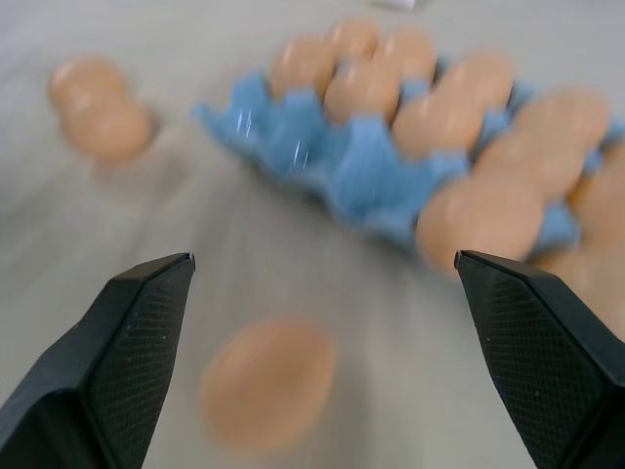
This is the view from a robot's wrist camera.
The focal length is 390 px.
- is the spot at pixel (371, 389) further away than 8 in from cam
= no
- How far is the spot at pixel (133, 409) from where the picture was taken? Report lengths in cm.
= 6.5
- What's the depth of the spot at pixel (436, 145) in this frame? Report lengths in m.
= 0.186
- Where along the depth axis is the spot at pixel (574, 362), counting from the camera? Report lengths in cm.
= 6.0
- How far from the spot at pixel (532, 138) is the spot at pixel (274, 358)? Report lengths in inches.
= 5.9
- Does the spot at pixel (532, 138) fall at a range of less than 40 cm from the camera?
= yes
